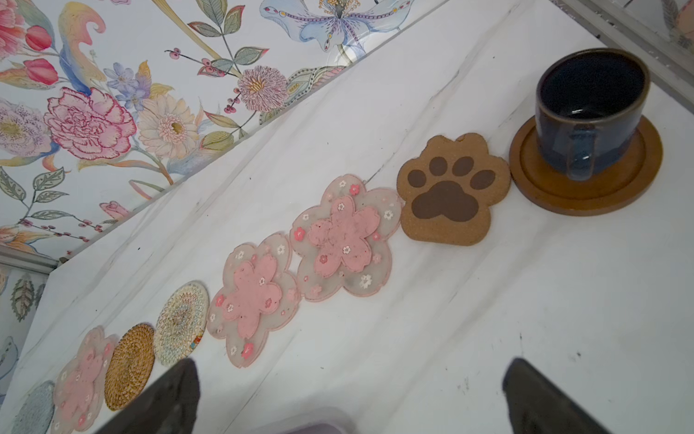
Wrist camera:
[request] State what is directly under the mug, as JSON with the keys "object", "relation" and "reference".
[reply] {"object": "round wooden coaster", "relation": "under", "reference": "mug"}
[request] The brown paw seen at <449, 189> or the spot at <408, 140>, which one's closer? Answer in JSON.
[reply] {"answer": "brown paw seen at <449, 189>"}
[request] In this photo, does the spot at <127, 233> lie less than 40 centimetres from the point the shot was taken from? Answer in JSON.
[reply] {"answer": false}
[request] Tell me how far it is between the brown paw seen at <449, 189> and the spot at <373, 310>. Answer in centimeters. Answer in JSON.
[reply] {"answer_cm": 14.1}
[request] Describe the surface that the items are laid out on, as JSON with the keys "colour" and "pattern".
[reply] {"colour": "white", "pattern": "grey marble-like veins"}
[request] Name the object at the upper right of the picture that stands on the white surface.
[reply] a dark blue mug
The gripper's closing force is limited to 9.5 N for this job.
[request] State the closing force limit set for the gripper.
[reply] The gripper's closing force is limited to 9.5 N.
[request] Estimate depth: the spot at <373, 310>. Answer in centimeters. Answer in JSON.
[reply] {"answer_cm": 32.2}
